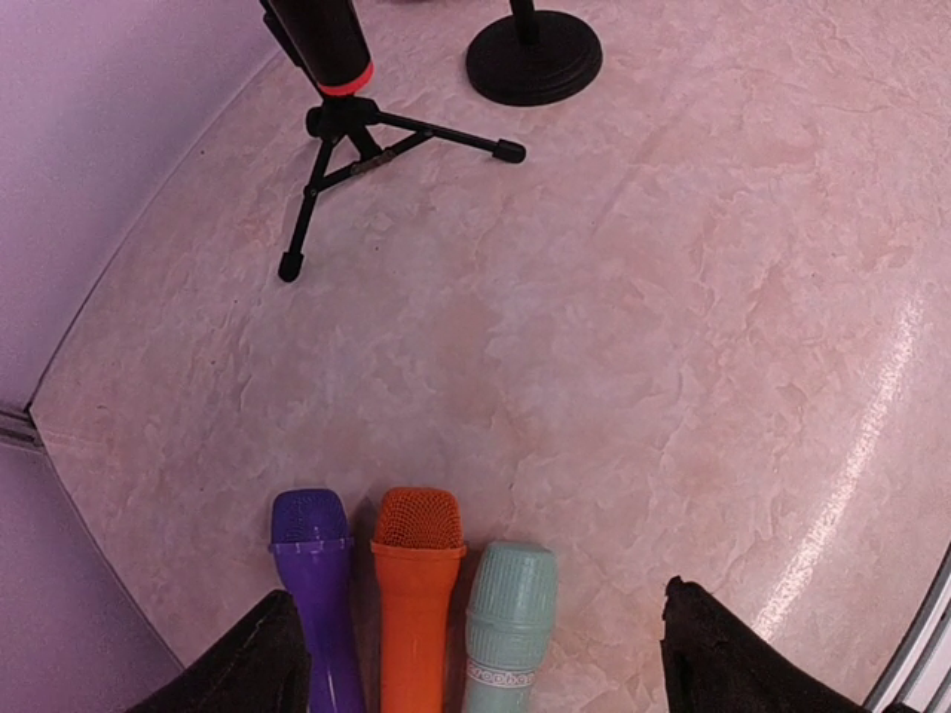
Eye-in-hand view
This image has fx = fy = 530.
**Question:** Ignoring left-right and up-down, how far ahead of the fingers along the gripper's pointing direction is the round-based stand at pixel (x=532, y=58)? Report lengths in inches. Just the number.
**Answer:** 14.1

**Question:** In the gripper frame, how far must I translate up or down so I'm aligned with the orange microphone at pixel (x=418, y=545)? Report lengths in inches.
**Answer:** down 4.0

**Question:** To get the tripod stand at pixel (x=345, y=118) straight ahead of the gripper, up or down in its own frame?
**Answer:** up

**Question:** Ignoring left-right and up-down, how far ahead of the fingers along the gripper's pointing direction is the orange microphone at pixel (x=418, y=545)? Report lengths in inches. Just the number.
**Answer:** 4.6

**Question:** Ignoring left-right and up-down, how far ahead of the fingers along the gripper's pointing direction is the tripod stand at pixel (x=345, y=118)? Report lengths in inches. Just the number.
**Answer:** 11.1

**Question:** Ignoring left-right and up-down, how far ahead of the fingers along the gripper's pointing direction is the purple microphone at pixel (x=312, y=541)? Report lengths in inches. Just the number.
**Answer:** 5.0

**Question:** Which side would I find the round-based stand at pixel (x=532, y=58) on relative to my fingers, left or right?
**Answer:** right

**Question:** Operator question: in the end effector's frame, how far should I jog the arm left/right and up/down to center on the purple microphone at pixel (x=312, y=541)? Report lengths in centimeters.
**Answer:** left 8.7; down 11.3

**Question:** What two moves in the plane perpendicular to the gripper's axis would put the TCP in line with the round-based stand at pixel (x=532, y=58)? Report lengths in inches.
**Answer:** right 1.7; up 5.3

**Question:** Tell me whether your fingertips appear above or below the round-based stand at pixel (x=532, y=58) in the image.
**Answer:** below

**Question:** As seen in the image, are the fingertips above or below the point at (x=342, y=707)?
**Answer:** above

